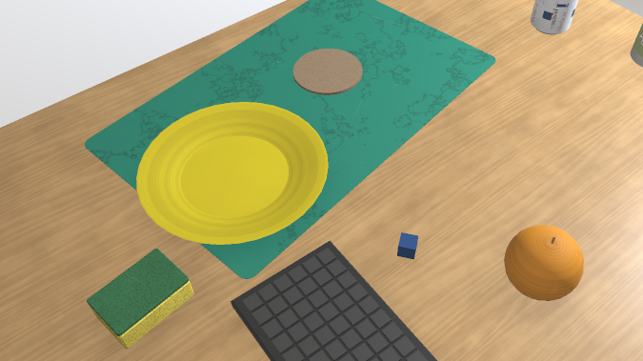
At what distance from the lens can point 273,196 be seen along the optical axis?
752 mm

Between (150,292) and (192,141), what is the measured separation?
243 millimetres

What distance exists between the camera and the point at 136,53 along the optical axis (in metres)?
1.259

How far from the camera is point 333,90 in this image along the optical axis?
87.7 cm

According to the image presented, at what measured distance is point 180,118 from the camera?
0.825 m

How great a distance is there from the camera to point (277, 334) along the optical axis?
62.1 cm

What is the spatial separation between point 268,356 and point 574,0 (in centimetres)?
68.4

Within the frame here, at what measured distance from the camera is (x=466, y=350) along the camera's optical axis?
61.8cm

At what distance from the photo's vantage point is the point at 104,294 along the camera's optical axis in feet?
2.085

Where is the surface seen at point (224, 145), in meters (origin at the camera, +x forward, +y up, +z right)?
(0.812, 0.047, -0.128)

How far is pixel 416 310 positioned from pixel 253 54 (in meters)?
0.487

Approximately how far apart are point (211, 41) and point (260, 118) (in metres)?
0.213

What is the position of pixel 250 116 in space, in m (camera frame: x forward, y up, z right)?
(0.832, 0.086, -0.097)

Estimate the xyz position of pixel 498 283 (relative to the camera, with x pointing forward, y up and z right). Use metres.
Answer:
(0.667, -0.113, 0.194)

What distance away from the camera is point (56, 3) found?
1.094 meters

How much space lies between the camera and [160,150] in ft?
2.603
